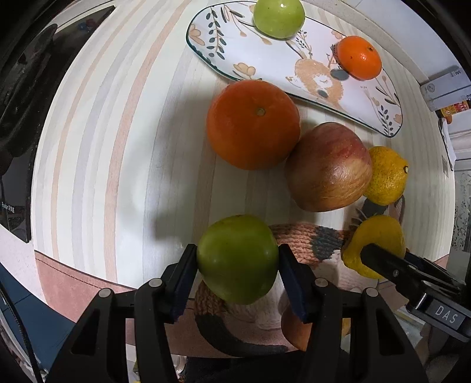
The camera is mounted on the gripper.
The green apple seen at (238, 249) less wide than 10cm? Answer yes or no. yes
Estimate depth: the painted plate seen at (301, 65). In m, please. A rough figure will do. About 0.14m.
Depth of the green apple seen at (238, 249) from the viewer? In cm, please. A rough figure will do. It's about 9cm away.
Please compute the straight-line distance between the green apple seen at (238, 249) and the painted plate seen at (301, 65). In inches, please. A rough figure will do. roughly 7in
